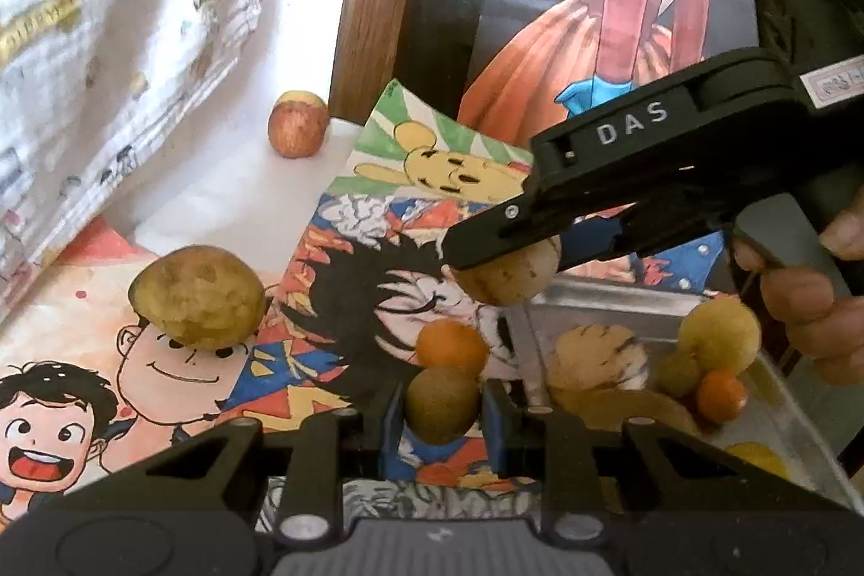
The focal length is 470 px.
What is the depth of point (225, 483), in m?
0.07
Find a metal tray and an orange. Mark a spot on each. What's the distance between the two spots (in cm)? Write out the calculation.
Metal tray: at (771, 419), depth ~ 24.5 cm
Orange: at (446, 343), depth ~ 21.6 cm
Offset in the image plane ~ 22.8 cm
Depth offset = 24.5 - 21.6 = 2.9 cm
Distance = sqrt(offset in the image plane**2 + depth offset**2) = sqrt(22.8**2 + 2.9**2) = 23.0 cm
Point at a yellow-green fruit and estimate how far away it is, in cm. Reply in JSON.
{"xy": [202, 294], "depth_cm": 19.1}
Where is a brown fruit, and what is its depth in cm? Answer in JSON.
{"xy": [299, 119], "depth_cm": 43.7}
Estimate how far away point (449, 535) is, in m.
0.06
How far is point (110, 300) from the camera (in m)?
0.22
